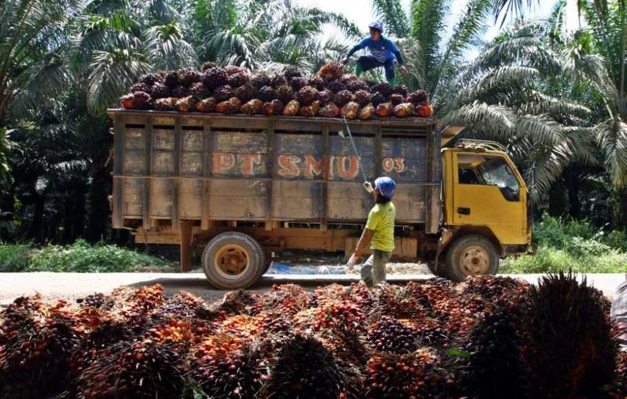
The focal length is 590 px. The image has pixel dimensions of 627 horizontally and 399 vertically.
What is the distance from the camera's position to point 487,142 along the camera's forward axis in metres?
10.3

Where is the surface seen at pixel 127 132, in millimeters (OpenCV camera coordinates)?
(-2853, -1028, 8992)

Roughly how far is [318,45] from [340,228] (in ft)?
30.1

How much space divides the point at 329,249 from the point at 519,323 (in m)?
6.67

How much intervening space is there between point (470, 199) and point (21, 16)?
1260cm

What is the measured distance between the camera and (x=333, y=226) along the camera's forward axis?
9.54 m

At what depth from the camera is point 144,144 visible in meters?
9.03

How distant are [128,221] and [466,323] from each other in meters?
6.93

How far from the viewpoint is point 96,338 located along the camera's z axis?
3.40 meters

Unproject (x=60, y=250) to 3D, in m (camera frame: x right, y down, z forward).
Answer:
(-6.63, 1.33, 15.38)

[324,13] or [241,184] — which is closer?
[241,184]

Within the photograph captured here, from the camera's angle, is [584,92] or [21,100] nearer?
[21,100]

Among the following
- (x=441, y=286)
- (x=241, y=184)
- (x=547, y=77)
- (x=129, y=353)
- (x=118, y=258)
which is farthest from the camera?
(x=547, y=77)

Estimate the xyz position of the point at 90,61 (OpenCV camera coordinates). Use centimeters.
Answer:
(-577, -357, 1520)

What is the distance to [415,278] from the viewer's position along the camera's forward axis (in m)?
11.3

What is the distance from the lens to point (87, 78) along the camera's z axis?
51.9 feet

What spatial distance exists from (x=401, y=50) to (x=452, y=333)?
42.6 ft

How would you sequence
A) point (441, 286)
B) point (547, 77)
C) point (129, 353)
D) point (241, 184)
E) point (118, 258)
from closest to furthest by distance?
point (129, 353)
point (441, 286)
point (241, 184)
point (118, 258)
point (547, 77)

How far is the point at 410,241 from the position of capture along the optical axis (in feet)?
31.1

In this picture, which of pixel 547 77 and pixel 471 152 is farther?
pixel 547 77

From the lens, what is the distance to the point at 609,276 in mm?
11141

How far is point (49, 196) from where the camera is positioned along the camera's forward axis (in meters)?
28.6

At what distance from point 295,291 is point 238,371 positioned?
1.63m
